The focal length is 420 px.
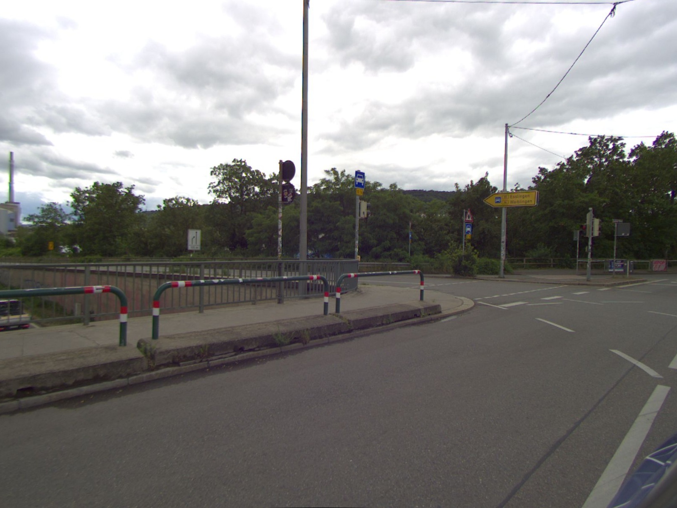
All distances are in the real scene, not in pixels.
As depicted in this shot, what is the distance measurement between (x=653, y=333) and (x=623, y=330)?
1.41ft

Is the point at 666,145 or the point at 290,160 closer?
the point at 290,160

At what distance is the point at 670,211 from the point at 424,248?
88.3ft

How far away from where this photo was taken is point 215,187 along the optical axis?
46.5m

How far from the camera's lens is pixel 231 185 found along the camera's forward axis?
1845 inches

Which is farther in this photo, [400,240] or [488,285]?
[400,240]

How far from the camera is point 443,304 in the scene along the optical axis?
35.4 feet

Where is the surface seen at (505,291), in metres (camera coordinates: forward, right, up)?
(15.68, 6.11, -1.31)

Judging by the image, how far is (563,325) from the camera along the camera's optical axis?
847 cm

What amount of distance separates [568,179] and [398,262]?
16.4m

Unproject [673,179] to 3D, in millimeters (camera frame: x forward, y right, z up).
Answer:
(45226, 34913, 7518)

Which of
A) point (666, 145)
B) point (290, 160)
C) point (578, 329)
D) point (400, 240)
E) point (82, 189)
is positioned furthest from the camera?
point (82, 189)

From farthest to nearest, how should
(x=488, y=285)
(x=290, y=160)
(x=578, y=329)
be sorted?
(x=488, y=285), (x=290, y=160), (x=578, y=329)

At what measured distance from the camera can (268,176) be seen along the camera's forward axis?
49.3 meters

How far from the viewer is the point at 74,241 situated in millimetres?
70315

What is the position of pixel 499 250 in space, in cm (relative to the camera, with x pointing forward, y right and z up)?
(3612, 1356, 26)

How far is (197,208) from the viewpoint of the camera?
5453cm

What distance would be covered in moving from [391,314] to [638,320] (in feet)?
18.0

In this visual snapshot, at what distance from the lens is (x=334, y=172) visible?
38.0 metres

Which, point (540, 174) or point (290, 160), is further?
point (540, 174)

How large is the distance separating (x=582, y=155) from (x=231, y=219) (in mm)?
36298

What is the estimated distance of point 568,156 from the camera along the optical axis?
1657 inches

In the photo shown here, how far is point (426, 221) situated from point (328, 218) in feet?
31.1
